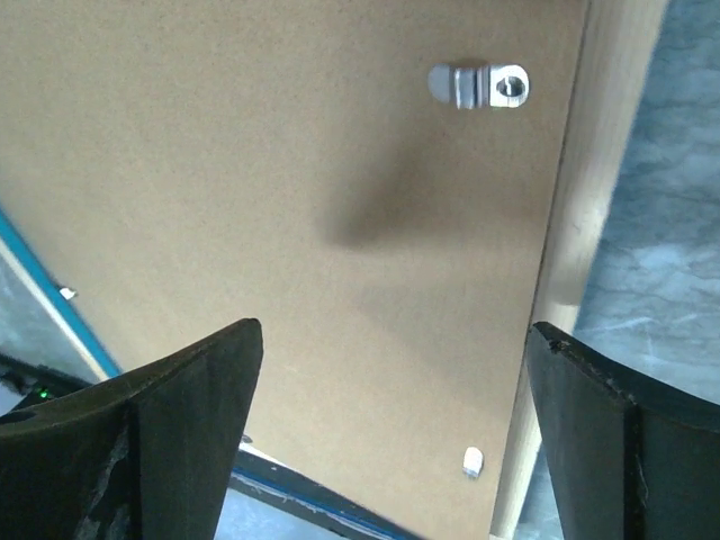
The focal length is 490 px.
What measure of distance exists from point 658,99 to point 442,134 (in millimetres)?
58

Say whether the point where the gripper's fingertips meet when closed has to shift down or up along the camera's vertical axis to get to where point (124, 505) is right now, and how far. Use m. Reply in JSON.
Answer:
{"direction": "down", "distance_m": 0.020}

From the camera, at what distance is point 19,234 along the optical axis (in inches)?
12.67

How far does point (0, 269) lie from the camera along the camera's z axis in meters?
0.402

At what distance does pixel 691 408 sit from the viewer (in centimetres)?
7.1

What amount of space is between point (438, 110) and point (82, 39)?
5.36 inches

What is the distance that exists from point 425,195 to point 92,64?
13.5 cm

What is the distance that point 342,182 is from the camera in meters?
0.172

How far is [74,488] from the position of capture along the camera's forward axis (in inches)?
2.84

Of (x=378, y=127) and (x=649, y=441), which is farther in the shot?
(x=378, y=127)

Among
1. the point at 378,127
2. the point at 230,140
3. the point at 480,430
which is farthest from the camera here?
the point at 480,430

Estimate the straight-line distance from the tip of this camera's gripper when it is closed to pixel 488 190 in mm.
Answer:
51

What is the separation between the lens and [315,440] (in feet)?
1.105

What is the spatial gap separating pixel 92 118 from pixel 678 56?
0.214 meters

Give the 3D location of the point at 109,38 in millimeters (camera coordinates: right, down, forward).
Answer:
(-87, -81, 179)

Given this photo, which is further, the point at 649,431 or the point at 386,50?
the point at 386,50

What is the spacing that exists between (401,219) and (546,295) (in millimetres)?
56

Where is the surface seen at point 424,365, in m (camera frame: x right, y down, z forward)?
(0.030, 0.043, 0.220)

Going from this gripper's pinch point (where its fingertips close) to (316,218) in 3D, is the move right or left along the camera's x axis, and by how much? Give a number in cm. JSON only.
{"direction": "left", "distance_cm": 2.7}

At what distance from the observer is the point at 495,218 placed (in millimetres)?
151

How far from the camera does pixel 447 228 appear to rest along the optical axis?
0.163m

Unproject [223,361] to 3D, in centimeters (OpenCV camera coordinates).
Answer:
(-3.3, 2.2, 12.4)

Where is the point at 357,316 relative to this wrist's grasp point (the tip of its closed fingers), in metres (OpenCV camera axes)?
(-0.011, 0.003, 0.070)

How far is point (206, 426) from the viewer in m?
0.114

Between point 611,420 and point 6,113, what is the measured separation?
0.277 metres

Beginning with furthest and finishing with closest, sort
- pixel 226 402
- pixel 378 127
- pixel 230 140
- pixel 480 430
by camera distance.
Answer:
pixel 480 430
pixel 230 140
pixel 378 127
pixel 226 402
